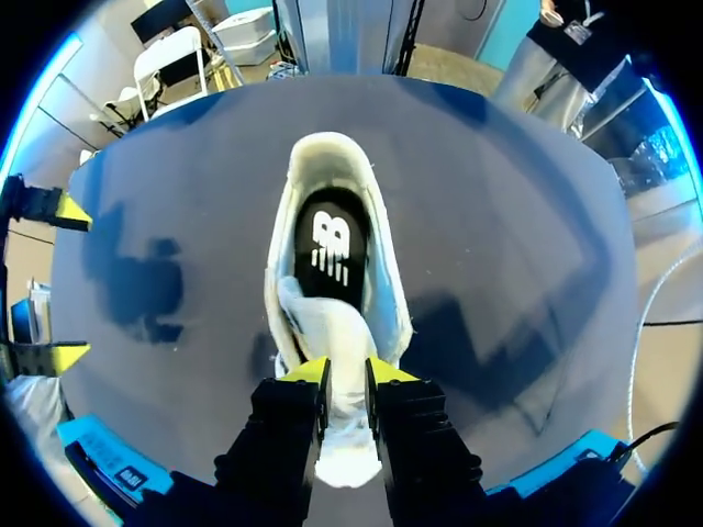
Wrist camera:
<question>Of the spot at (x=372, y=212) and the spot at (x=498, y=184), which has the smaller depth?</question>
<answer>the spot at (x=372, y=212)</answer>
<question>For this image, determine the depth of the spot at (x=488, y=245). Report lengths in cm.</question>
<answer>roughly 23 cm</answer>
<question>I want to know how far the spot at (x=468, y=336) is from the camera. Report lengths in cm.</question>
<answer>roughly 21 cm</answer>
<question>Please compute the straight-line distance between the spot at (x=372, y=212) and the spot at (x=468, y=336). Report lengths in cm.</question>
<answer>roughly 17 cm</answer>
